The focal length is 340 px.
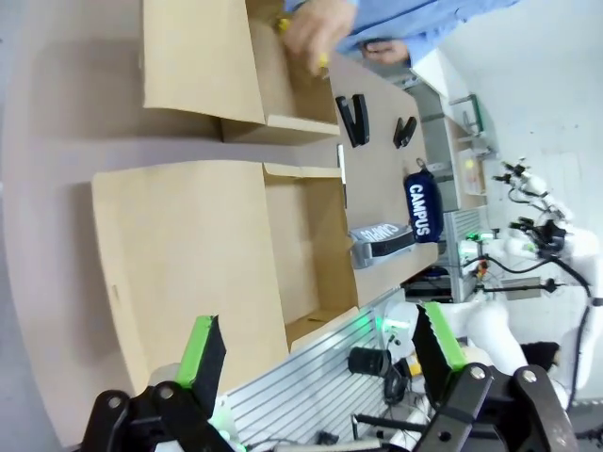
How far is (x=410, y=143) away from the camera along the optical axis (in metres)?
1.050

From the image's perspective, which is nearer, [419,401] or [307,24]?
[307,24]

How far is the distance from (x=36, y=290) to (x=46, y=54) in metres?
0.262

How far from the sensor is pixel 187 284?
1.061 ft

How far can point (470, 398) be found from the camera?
7.8cm

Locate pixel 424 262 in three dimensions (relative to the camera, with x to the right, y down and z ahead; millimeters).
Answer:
(392, 100, 1040)

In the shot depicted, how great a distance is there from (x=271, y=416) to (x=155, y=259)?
54.0cm

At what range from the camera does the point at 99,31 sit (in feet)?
1.052

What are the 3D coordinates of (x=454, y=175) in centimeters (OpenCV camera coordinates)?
(90.6, -32.8, 186.9)

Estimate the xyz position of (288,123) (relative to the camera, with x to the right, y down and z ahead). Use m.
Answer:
(-0.017, -0.142, 0.438)

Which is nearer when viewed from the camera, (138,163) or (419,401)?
(138,163)

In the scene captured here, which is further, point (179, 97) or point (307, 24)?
point (307, 24)

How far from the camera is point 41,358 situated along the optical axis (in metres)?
0.258

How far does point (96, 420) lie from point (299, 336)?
405mm

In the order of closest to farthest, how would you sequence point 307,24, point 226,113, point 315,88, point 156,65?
point 156,65, point 226,113, point 307,24, point 315,88

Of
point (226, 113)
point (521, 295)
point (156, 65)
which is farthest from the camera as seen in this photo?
point (521, 295)

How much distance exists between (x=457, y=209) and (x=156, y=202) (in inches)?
74.92

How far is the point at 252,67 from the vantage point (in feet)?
1.332

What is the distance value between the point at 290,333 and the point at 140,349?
24.7 cm

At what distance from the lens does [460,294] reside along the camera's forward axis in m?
1.915

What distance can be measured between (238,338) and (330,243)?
277mm

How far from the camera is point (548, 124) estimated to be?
228.4 cm

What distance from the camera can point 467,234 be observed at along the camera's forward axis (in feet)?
6.863
